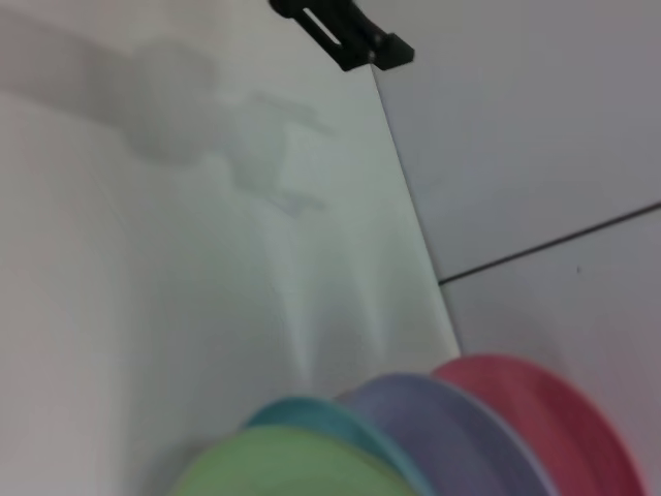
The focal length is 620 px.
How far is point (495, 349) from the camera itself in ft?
1.806

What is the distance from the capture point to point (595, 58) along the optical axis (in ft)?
1.459

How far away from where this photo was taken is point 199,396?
38.3cm

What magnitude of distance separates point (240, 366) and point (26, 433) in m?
0.134

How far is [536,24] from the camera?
0.476 metres

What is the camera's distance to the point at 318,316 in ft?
1.541

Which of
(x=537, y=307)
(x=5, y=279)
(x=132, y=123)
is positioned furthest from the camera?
(x=537, y=307)

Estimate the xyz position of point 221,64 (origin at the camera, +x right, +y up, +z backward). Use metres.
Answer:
(-0.091, 0.145, -0.492)

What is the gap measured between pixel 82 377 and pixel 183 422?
6.5 cm

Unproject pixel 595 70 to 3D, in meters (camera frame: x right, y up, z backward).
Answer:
(0.182, 0.126, -0.446)

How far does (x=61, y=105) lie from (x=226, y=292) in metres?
0.156

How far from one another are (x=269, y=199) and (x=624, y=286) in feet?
0.877

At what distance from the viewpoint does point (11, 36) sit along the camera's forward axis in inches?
15.18

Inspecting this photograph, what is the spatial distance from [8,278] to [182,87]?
196 mm

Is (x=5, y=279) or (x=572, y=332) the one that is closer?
(x=5, y=279)

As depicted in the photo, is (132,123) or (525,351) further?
(525,351)

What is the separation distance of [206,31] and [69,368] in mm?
284

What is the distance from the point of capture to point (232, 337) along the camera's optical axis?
414 mm

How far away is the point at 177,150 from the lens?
1.439ft

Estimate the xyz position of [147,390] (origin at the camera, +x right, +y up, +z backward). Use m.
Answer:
(-0.110, -0.081, -0.362)

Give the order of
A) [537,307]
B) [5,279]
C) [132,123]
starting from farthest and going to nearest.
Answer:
[537,307]
[132,123]
[5,279]

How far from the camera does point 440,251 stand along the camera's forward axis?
22.99 inches

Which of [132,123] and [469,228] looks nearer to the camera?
[132,123]
